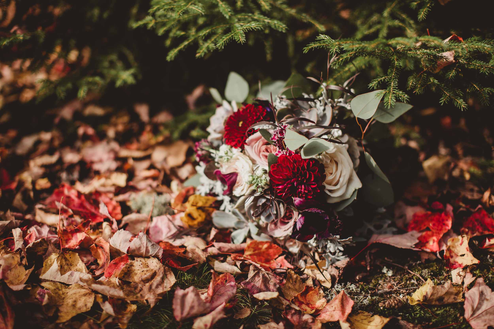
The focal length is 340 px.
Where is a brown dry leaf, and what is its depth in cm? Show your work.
Location: (436, 294)
Edge pixels: (407, 296), (462, 292)
Apparent size = √((462 − 407)² + (296 − 292)²) = 55 px
Real size ≈ 7.4 cm
Distance = focal length × real size / apparent size = 340 × 7.4 / 55 = 45.7 cm
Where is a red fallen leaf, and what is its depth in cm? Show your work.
Location: (434, 228)
Edge pixels: (419, 247), (444, 211)
Apparent size = √((444 − 419)² + (247 − 211)²) = 44 px
Real size ≈ 7.0 cm
Distance = focal length × real size / apparent size = 340 × 7.0 / 44 = 54.1 cm
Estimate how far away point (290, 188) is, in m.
0.458
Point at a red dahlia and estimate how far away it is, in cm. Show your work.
Location: (297, 177)
Edge pixels: (269, 176), (325, 178)
Apparent size = √((325 − 269)² + (178 − 176)²) = 56 px
Real size ≈ 7.5 cm
Distance = focal length × real size / apparent size = 340 × 7.5 / 56 = 45.5 cm
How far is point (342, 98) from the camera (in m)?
0.521
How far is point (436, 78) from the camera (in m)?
0.496
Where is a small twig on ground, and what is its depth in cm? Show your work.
Location: (405, 269)
Edge pixels: (385, 259), (425, 280)
Apparent size = √((425 − 385)² + (280 − 259)²) = 45 px
Real size ≈ 7.1 cm
Distance = focal length × real size / apparent size = 340 × 7.1 / 45 = 53.6 cm
